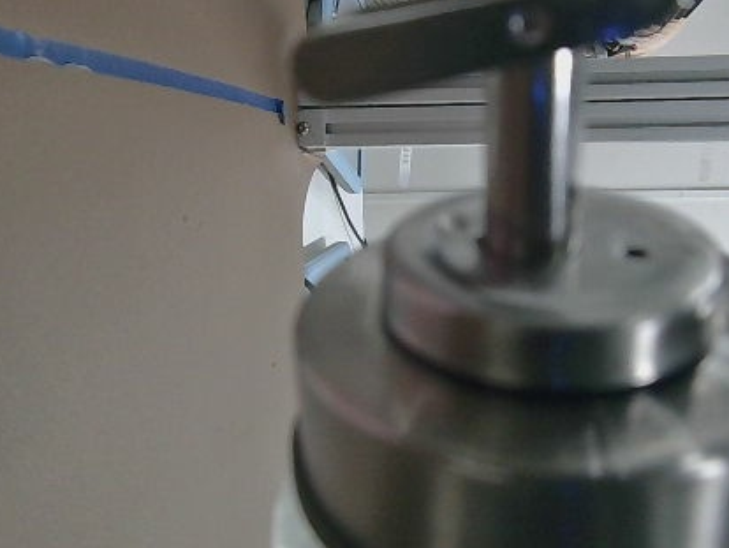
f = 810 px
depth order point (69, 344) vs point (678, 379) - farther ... Point (69, 344)
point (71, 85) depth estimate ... 34.2 cm
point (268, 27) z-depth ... 57.8 cm
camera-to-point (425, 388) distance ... 14.3 cm
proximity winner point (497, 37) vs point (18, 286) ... Point (497, 37)
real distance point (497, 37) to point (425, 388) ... 6.2 cm
